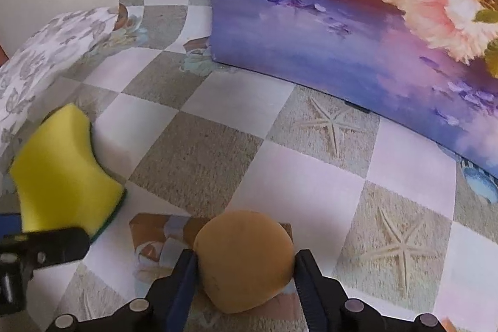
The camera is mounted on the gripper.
**open gripper how much for the tan round sponge seen at (x=245, y=262)?**
1.7 inches

**Which is the more faraway one, the tan round sponge seen at (x=245, y=262) or the tablecloth seen at (x=323, y=164)?**
the tablecloth

**Guess how far the yellow sponge seen at (x=62, y=173) is from the lens.**
5.0 inches

